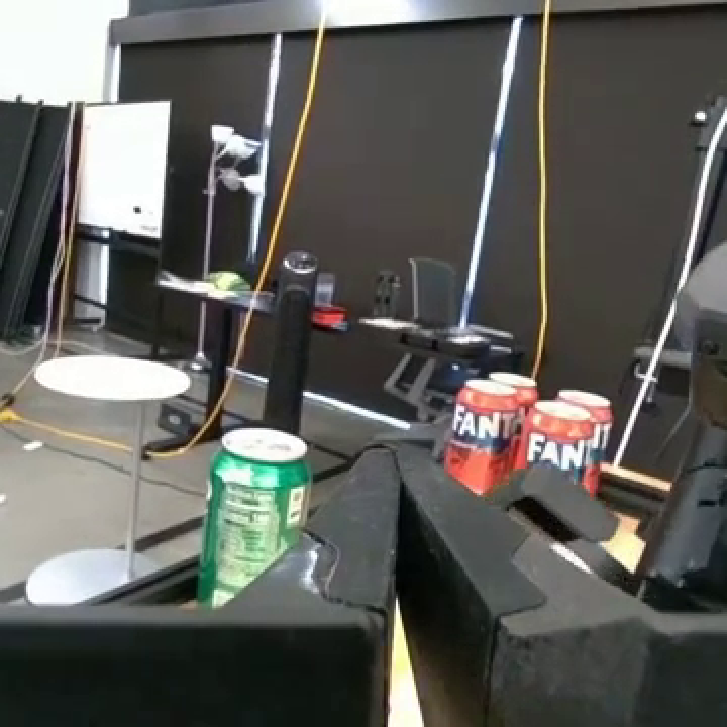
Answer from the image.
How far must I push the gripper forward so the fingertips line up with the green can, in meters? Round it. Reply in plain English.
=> I'd say 0.24 meters.
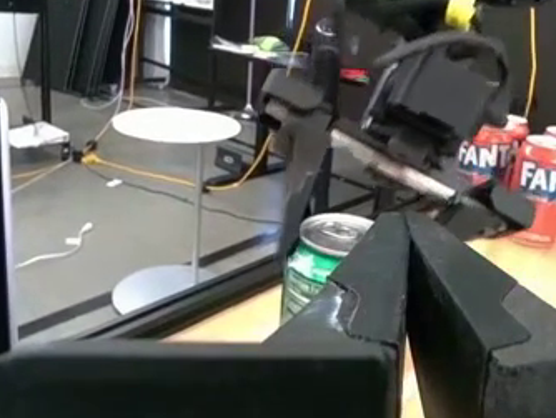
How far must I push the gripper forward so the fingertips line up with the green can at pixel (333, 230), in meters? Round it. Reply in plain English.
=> I'd say 0.18 meters.
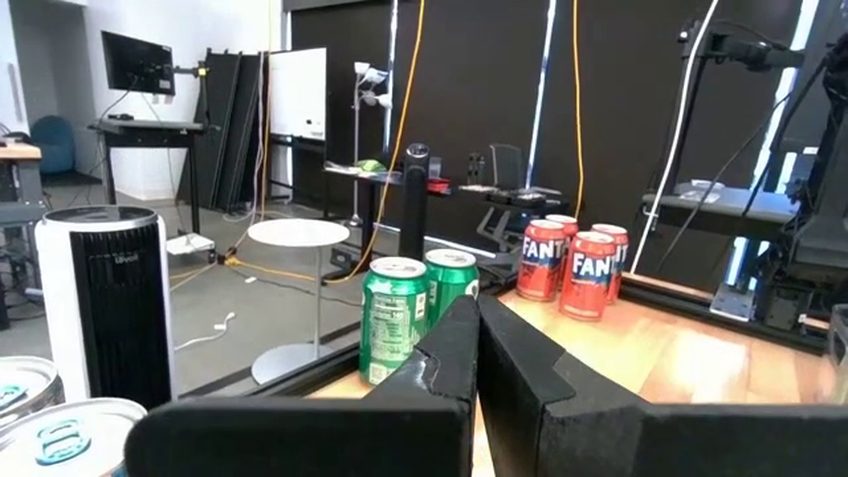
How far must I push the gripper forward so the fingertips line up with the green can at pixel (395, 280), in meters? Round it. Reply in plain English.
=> I'd say 0.26 meters.
